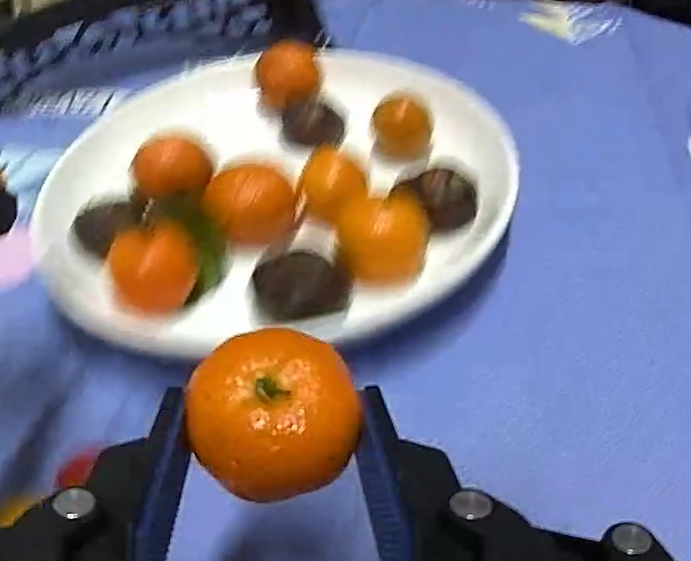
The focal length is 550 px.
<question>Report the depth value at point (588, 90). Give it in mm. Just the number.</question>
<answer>372</answer>
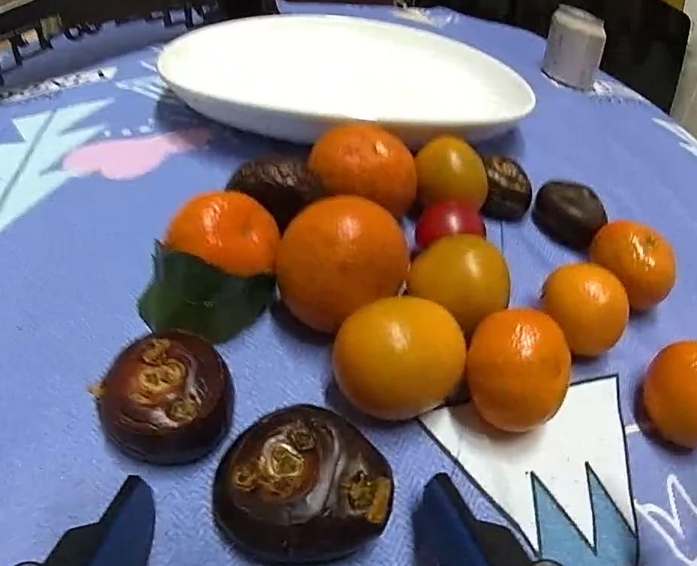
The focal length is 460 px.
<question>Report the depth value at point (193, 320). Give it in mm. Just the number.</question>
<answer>146</answer>
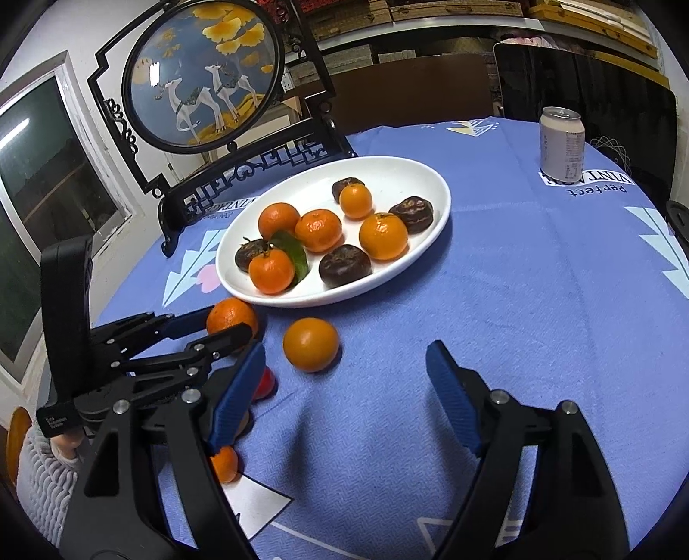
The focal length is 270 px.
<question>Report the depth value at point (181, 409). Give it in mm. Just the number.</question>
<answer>63</answer>
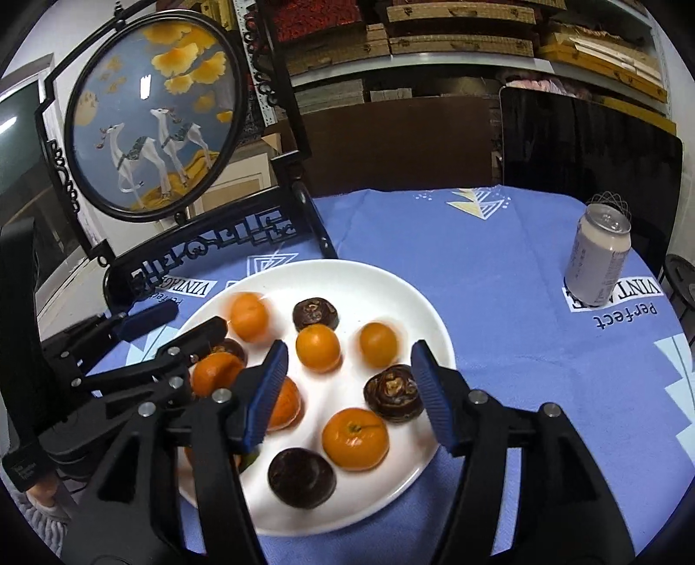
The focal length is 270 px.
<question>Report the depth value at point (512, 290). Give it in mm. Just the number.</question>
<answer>236</answer>
